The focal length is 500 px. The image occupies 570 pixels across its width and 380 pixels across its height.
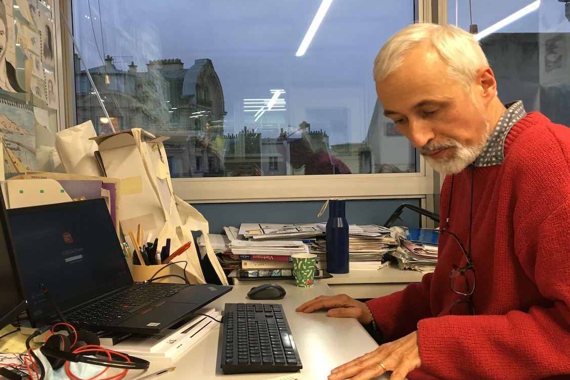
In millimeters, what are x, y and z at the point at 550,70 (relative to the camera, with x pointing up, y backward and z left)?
(523, -2193, -1159)

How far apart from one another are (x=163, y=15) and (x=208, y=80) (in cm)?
36

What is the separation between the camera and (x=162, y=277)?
1406mm

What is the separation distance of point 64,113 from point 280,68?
38.1 inches

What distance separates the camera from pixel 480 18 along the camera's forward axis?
2280 millimetres

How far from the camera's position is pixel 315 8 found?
2.28m

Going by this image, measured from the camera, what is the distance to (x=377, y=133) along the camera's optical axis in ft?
7.64

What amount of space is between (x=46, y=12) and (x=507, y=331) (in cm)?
190

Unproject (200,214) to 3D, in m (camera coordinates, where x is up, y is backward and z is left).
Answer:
(-0.09, -1.83, 0.31)

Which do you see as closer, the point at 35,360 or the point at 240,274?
the point at 35,360

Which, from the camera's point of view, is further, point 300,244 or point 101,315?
point 300,244

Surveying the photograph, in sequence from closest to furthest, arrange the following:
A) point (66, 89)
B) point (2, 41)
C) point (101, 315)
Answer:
point (101, 315)
point (2, 41)
point (66, 89)

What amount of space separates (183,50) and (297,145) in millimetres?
673

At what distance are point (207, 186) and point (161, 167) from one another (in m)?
0.50

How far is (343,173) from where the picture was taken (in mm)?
2284

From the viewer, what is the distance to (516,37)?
7.34ft

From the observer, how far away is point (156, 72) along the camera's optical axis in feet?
7.39

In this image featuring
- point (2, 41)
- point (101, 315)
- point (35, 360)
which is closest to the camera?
point (35, 360)

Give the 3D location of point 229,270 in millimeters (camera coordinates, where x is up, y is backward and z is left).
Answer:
(-286, -1762, 198)

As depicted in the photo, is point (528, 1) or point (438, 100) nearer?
point (438, 100)

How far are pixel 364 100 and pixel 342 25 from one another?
0.36 metres

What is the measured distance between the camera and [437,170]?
117 cm

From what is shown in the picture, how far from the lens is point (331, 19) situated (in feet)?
7.55
